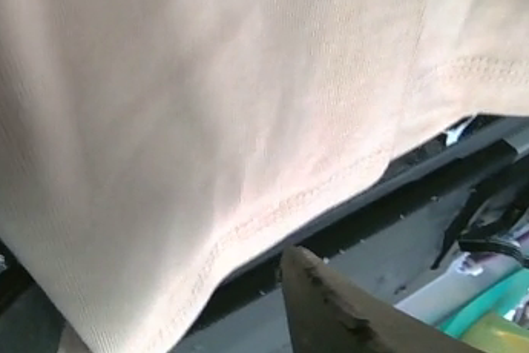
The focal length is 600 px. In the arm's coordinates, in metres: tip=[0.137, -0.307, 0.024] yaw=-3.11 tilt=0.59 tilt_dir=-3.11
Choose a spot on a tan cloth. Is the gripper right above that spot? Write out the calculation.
Tan cloth: pixel (164, 26)
Going straight down, the gripper lands at: (170, 255)
Error right in the image ≈ 0.006 m
Error up in the image ≈ 0.059 m
Image right, in the arm's axes = (cos(yaw), sin(yaw)) = (cos(-3.11), sin(-3.11)) = (-1.000, -0.032)
Image up, in the arm's axes = (-sin(yaw), cos(yaw)) = (0.032, -1.000)
Move = error right × image right + error up × image up = 0.006 × (-1.000, -0.032) + 0.059 × (0.032, -1.000) = (-0.004, -0.059) m
New position = tip + move = (0.137, -0.307) + (-0.004, -0.059) = (0.133, -0.366) m
Distance to move = √((-0.004)² + (-0.059)²) = 0.059 m
Lined up (within 0.02 m)? 0.059 ≥ 0.02, so no
